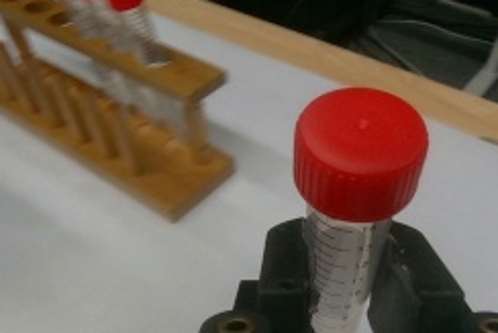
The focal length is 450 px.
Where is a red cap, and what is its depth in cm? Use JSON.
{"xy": [360, 129], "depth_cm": 6.0}
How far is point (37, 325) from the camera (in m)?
0.25
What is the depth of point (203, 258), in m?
0.29
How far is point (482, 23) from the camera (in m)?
1.91
